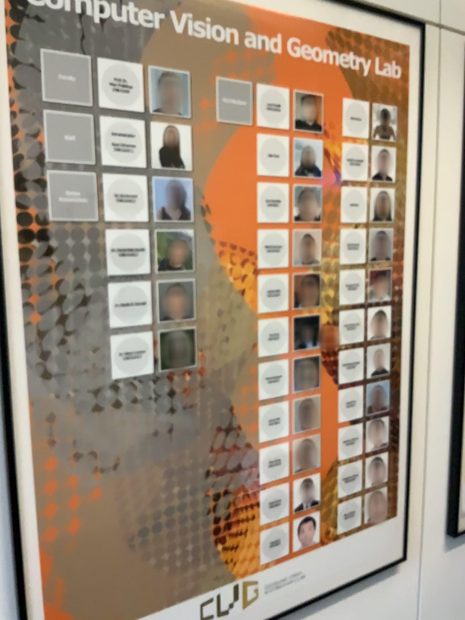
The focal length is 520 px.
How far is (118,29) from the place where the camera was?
2.73 feet

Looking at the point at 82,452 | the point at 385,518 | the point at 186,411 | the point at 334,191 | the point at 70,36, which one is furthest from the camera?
the point at 385,518

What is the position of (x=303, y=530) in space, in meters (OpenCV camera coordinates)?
(0.16, 0.50, 1.15)

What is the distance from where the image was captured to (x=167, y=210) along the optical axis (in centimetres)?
91

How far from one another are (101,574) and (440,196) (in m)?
1.11

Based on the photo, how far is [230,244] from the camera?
980 millimetres

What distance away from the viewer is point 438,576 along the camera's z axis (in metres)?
1.46

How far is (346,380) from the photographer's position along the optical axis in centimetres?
117

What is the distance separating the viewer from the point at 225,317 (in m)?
0.99

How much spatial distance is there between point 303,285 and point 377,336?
0.26 metres

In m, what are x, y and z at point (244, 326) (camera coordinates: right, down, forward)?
(0.03, 0.05, 1.01)

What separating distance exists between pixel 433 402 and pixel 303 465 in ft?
1.49

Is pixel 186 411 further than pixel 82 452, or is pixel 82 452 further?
pixel 186 411

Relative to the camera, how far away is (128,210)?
0.87 meters

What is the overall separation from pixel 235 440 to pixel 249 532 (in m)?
0.21

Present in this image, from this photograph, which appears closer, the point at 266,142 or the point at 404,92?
the point at 266,142

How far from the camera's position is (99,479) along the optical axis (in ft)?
2.93

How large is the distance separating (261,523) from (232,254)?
561 millimetres

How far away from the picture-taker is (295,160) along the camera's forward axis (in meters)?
1.04

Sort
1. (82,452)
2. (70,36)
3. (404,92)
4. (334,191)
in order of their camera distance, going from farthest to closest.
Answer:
(404,92) > (334,191) > (82,452) > (70,36)

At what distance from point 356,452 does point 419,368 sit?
29 cm

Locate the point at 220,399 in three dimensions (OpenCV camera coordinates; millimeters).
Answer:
(-21, 184, 1002)
